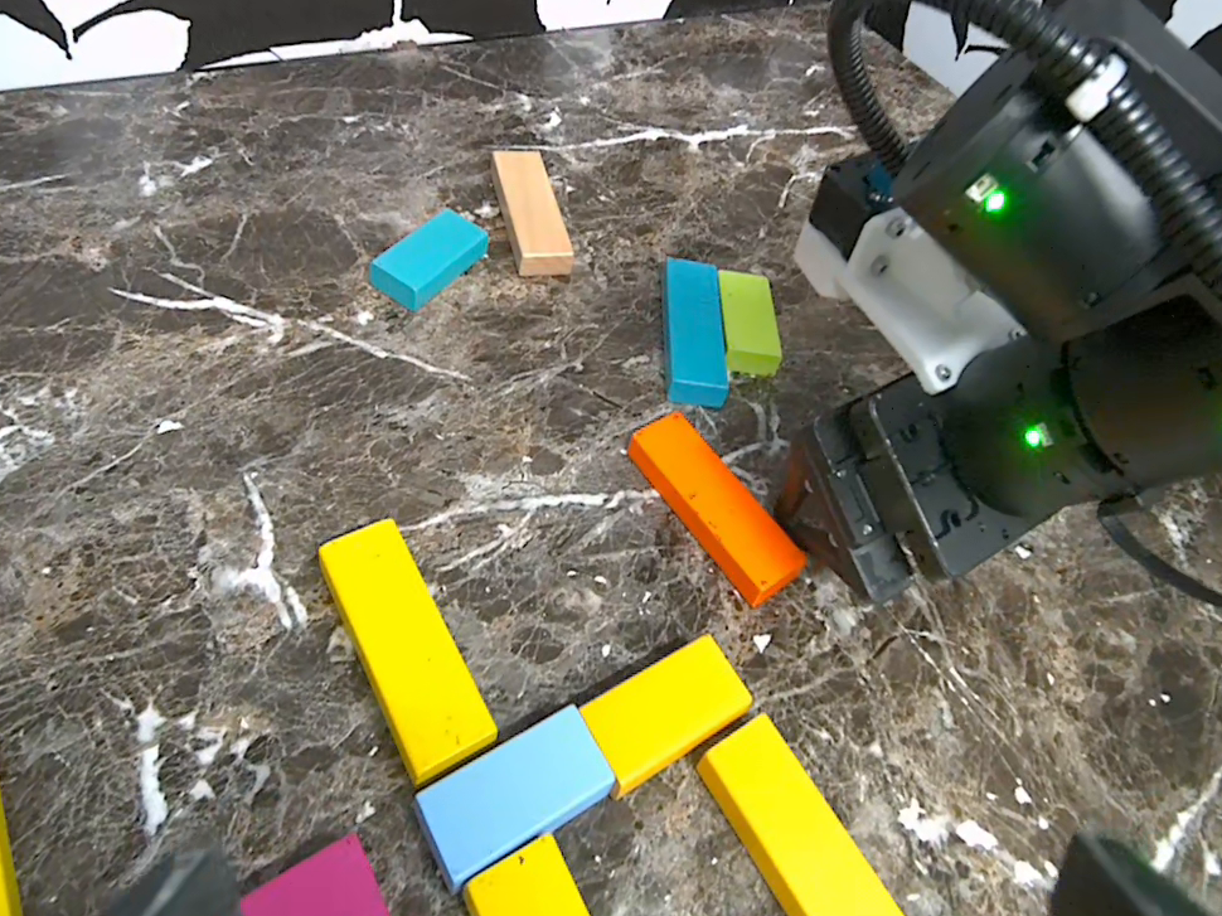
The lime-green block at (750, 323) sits 18 in from the camera.
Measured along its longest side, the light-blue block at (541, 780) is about 2 in.
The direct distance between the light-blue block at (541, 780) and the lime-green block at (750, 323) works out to 10 in.
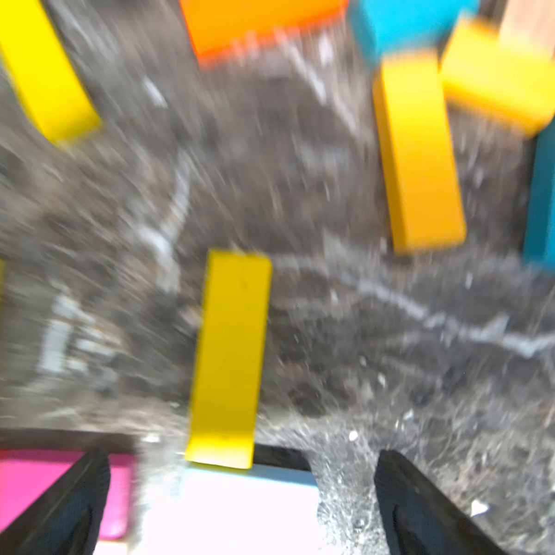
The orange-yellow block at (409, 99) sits 6 in from the camera.
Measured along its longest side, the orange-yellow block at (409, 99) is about 4 in.
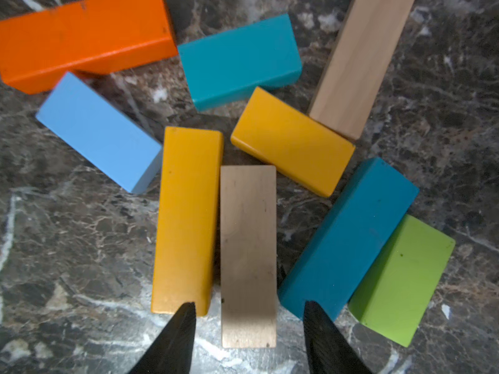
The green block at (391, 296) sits 4 in from the camera.
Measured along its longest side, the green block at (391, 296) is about 2 in.
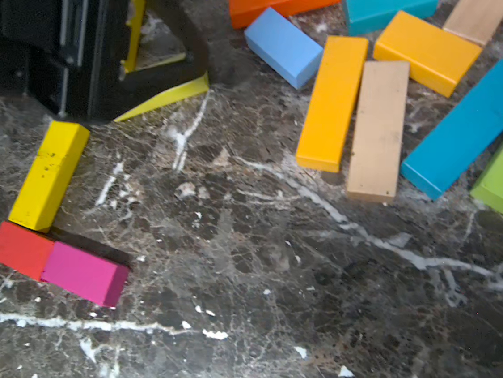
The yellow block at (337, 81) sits 8 in from the camera.
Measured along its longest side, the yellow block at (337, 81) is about 4 in.
